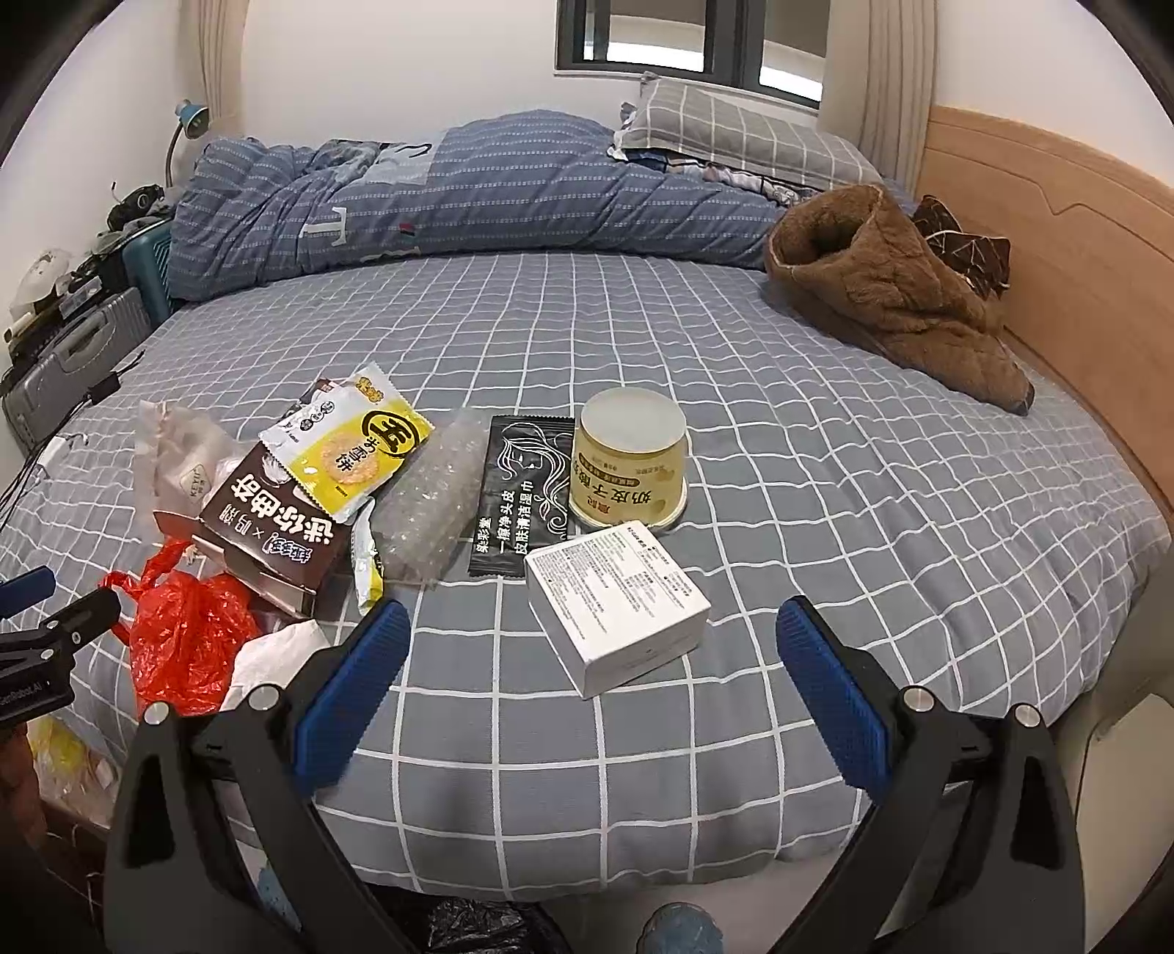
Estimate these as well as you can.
The black sachet seen at <522, 492> is approximately 5.9 centimeters in width.
Looking at the brown fleece jacket seen at <896, 301> and the yellow cup seen at <632, 459>, the one further back is the brown fleece jacket.
From the viewpoint of this photo, the black sachet seen at <522, 492> is 29.3 centimeters away.
Of the white box seen at <617, 610> and the rolled blue quilt seen at <470, 199>, the one with the larger depth is the rolled blue quilt.
The 3D distance between the white box seen at <617, 610> and the rolled blue quilt seen at <470, 199> comes to 82.7 centimeters.
